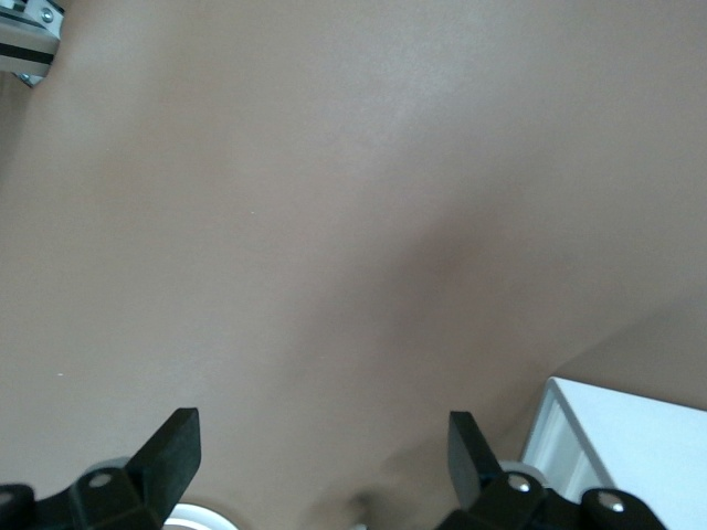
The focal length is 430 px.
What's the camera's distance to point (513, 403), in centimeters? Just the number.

43.7

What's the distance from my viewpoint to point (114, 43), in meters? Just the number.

0.384

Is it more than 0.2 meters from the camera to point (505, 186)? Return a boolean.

True

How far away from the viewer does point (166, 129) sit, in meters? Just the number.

0.401

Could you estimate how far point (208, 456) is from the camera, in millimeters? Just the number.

514

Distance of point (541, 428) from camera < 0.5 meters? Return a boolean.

True

